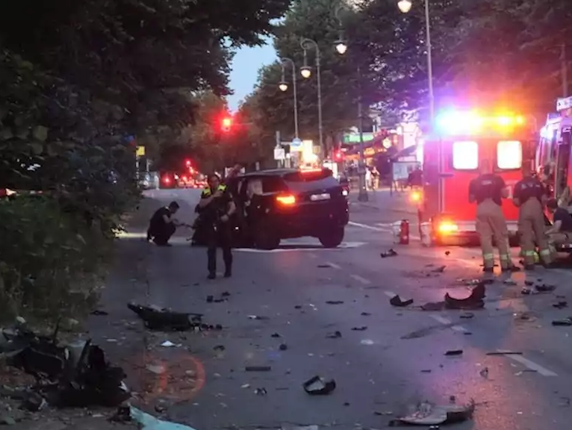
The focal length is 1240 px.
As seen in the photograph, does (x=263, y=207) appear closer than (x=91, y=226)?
No

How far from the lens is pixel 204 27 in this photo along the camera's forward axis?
1099 inches

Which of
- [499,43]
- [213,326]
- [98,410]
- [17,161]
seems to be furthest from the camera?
[499,43]

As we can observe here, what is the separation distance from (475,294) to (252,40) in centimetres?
1586

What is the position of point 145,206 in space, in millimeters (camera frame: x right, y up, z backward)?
(-7012, 429, -62795)

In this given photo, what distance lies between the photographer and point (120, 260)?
83.6 ft

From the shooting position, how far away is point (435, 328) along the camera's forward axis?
1442 centimetres

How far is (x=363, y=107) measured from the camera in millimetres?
66418

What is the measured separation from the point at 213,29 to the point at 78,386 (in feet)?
66.2

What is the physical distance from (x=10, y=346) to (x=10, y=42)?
344cm

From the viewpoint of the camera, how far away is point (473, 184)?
2189 cm

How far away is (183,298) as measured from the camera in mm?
18493

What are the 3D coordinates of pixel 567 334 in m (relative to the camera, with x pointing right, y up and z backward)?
(3.10, -1.32, -13.55)

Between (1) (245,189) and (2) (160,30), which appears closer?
(2) (160,30)

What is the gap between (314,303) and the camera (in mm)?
17527

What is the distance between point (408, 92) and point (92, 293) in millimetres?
42052

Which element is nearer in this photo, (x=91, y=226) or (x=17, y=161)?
(x=17, y=161)

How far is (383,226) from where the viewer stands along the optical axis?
42317 millimetres

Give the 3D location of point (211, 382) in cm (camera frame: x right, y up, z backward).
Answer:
(-66, -150, -1116)

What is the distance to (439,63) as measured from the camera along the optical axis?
52335mm

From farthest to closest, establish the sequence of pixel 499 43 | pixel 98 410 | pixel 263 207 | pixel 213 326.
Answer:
pixel 499 43 > pixel 263 207 > pixel 213 326 > pixel 98 410

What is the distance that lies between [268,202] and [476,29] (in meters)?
11.8

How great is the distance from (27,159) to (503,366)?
19.5 ft
